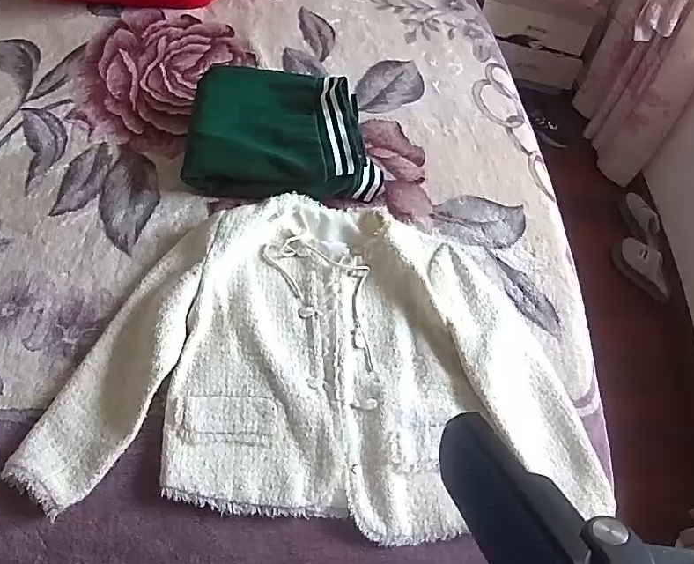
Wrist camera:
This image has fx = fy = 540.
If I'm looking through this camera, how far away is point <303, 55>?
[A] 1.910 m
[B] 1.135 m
[B]

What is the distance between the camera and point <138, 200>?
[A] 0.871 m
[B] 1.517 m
[A]

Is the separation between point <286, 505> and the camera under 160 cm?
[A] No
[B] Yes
[B]

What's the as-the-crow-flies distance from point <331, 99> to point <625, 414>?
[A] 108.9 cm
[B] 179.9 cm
[A]

